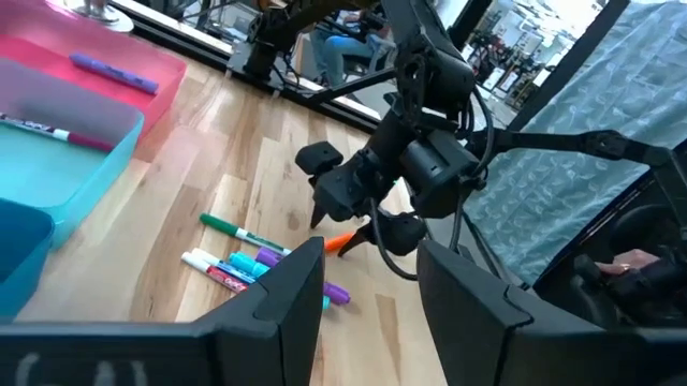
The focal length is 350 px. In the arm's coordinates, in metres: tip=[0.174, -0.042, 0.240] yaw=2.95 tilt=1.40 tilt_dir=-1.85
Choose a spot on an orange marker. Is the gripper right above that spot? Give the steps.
Orange marker: pixel (333, 245)
Going straight down, the gripper lands: below the picture
Offset right in the picture ~ 0.080 m
Offset up in the picture ~ 0.297 m
Picture right, in the arm's axes = (cos(yaw), sin(yaw)) = (cos(2.95), sin(2.95)) = (-0.982, 0.190)
Picture up, in the arm's axes = (-sin(yaw), cos(yaw)) = (-0.190, -0.982)
Move = offset right * picture right + offset up * picture up = 0.080 * (-0.982, 0.190) + 0.297 * (-0.190, -0.982) = (-0.135, -0.276) m
Goal = tip + move = (0.174, -0.042) + (-0.135, -0.276) = (0.039, -0.318) m
Length of the move = sqrt((-0.135)**2 + (-0.276)**2) = 0.307 m
Lined up (within 0.02 m)? 0.307 >= 0.02, so no
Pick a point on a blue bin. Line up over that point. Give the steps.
Blue bin: pixel (27, 225)
Going straight down, the gripper lands: below the picture
Offset right in the picture ~ -0.188 m
Offset up in the picture ~ 0.125 m
Picture right, in the arm's axes = (cos(yaw), sin(yaw)) = (cos(2.95), sin(2.95)) = (-0.982, 0.190)
Picture up, in the arm's axes = (-sin(yaw), cos(yaw)) = (-0.190, -0.982)
Move = offset right * picture right + offset up * picture up = -0.188 * (-0.982, 0.190) + 0.125 * (-0.190, -0.982) = (0.161, -0.158) m
Goal = tip + move = (0.174, -0.042) + (0.161, -0.158) = (0.335, -0.200) m
Length of the move = sqrt(0.161**2 + (-0.158)**2) = 0.226 m
Lined up to begin with (within 0.02 m)? 0.226 >= 0.02, so no
